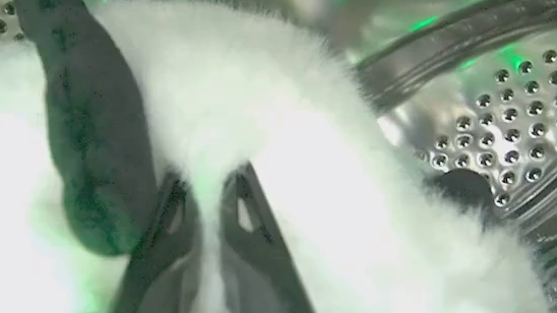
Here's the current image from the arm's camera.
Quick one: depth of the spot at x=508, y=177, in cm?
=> From the viewpoint of this photo, the spot at x=508, y=177 is 36.5 centimeters away.
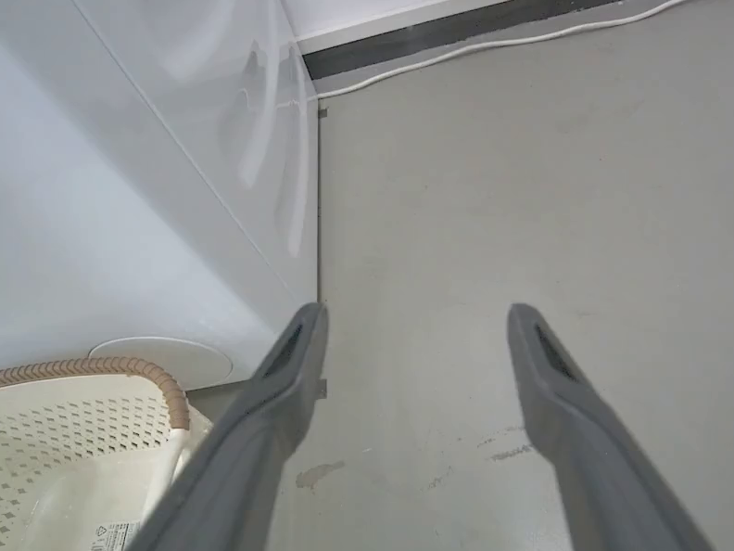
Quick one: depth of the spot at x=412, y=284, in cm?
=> From the viewpoint of this photo, the spot at x=412, y=284 is 49.0 centimeters away.
